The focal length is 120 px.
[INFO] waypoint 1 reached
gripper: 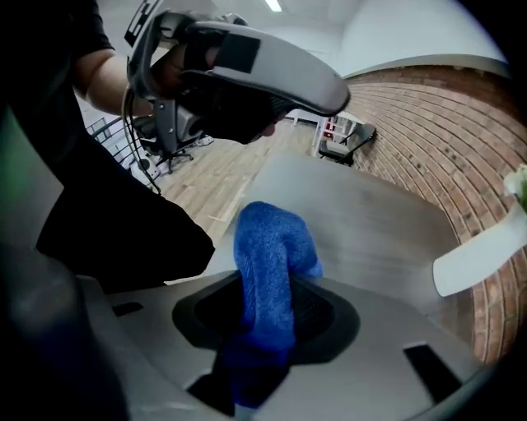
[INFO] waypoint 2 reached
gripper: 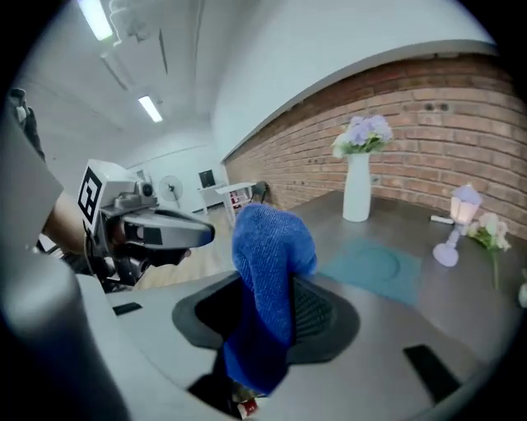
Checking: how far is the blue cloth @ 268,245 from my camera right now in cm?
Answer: 9 centimeters
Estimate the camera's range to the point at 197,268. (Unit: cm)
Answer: 140 centimeters
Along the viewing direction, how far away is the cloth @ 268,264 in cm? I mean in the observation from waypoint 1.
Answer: 8 centimeters
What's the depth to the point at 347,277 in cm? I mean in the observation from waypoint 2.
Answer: 22 centimeters
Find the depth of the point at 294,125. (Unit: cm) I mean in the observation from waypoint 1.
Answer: 292 centimeters
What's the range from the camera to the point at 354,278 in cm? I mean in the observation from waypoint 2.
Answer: 21 centimeters
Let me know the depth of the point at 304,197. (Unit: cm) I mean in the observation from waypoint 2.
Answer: 112 centimeters
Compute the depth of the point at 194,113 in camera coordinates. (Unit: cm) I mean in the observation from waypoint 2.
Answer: 302 centimeters
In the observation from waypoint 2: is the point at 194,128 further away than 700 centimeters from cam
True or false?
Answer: false
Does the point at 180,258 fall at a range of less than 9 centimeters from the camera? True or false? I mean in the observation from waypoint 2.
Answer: false
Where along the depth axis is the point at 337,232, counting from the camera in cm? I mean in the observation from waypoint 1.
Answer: 19 centimeters
